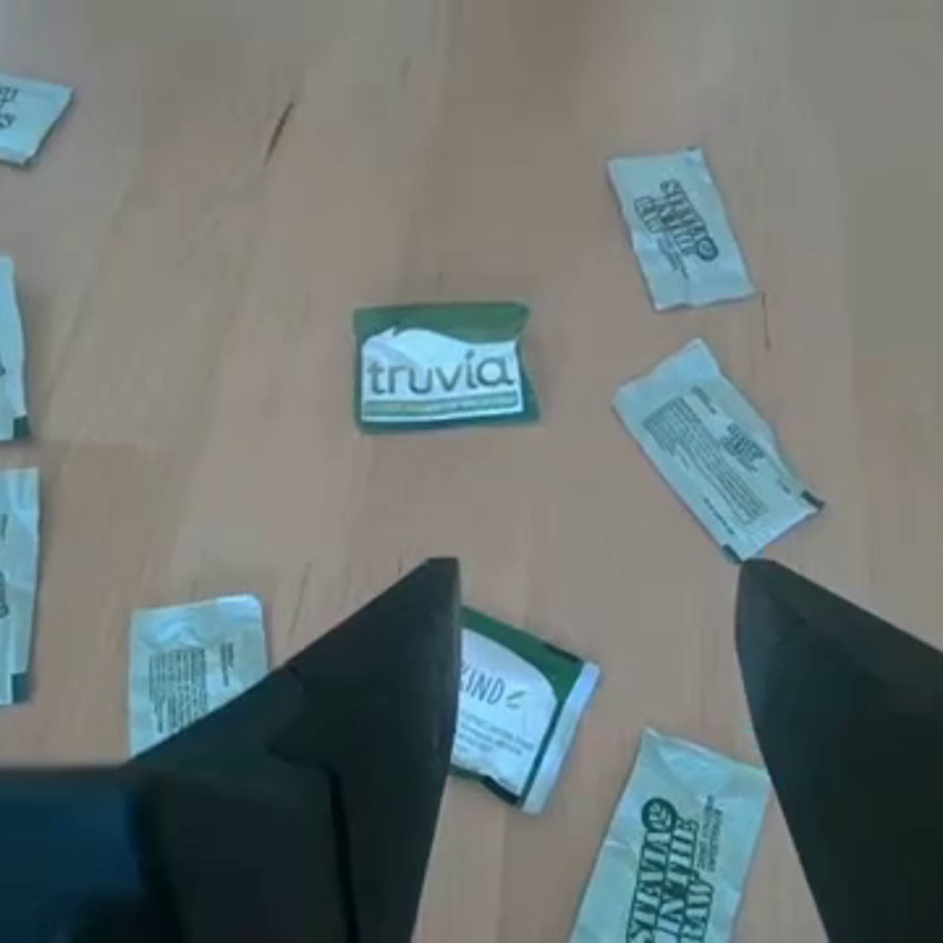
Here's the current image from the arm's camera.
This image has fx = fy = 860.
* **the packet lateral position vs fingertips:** Left 0.008 metres.
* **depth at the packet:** 0.210 metres.
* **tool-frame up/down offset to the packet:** Down 0.074 metres.
